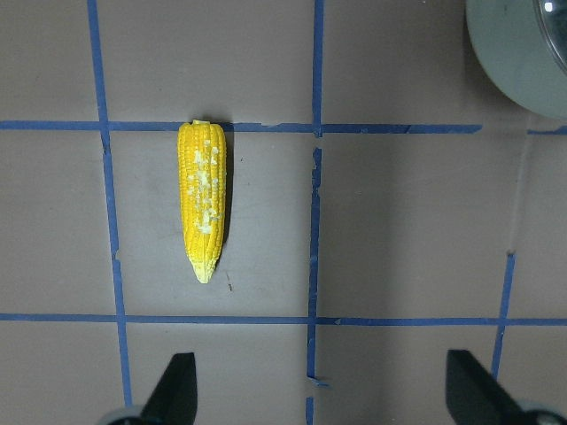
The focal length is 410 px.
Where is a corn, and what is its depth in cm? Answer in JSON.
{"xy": [201, 145], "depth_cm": 42.2}
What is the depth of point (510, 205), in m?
0.49
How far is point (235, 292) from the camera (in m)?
0.52
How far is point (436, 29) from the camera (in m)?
0.44
